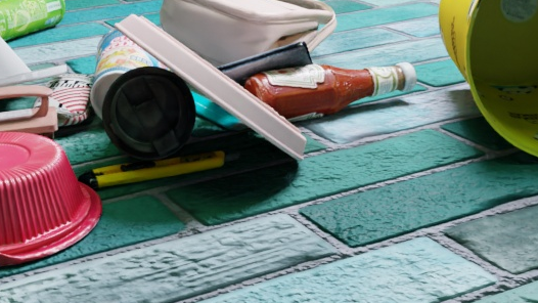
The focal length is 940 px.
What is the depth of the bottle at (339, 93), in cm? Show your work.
Edges: (252, 94), (416, 71)
Physical size parallel to the image plane ≈ 18.9 cm
Size in pixels = √((416 - 252)² + (94 - 71)²) = 166 px
Depth = focal length × physical size / size in pixels = 940 × 18.9 / 166 = 107.0 cm
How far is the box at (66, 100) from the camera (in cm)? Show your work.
Edges: (68, 72), (68, 126)
Physical size parallel to the image plane ≈ 6.4 cm
Size in pixels = 126 - 72 = 54 px
Depth = focal length × physical size / size in pixels = 940 × 6.4 / 54 = 111.4 cm
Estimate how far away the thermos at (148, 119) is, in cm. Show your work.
Edges: (101, 112), (195, 112)
Physical size parallel to the image plane ≈ 9.7 cm
Size in pixels = 195 - 101 = 94 px
Depth = focal length × physical size / size in pixels = 940 × 9.7 / 94 = 97.0 cm
